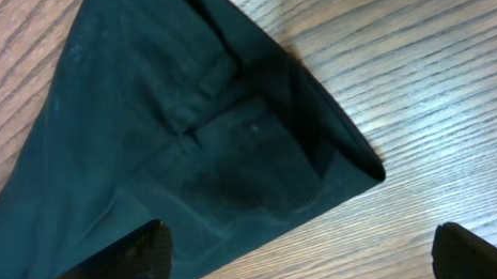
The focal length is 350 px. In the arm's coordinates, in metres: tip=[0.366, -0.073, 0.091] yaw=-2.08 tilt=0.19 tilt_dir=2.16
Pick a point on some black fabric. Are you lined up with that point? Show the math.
Black fabric: pixel (191, 135)
Spot straight below the gripper: (319, 72)
Offset right in the picture ≈ -0.058 m
Offset up in the picture ≈ -0.019 m
Picture right, in the arm's axes = (cos(yaw), sin(yaw)) = (cos(-2.08), sin(-2.08)) = (-0.487, -0.873)
Picture up, in the arm's axes = (-sin(yaw), cos(yaw)) = (0.873, -0.487)
Move = offset right · picture right + offset up · picture up = -0.058 · (-0.487, -0.873) + (-0.019) · (0.873, -0.487) = (0.012, 0.060) m
Target = tip + move = (0.366, -0.073) + (0.012, 0.060) = (0.378, -0.013) m
Distance to move = √(0.012² + 0.060²) = 0.061 m
Lined up (within 0.02 m)? 0.061 ≥ 0.02, so no
